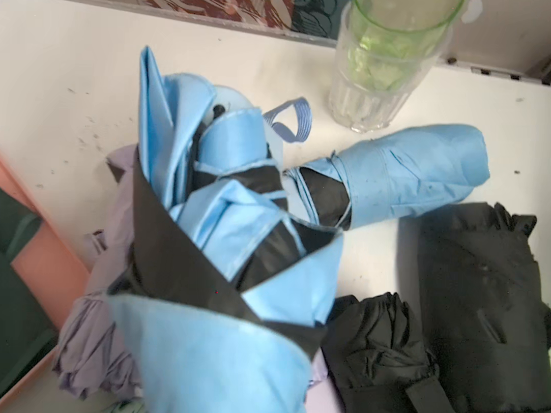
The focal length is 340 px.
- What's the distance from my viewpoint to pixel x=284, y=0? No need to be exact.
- 0.45 m
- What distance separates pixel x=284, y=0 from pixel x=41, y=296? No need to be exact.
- 0.42 m
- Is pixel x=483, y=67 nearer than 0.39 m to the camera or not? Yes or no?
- no
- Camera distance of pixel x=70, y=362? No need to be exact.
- 0.19 m
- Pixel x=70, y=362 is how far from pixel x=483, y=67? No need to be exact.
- 0.55 m
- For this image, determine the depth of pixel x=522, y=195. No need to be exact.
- 0.35 m
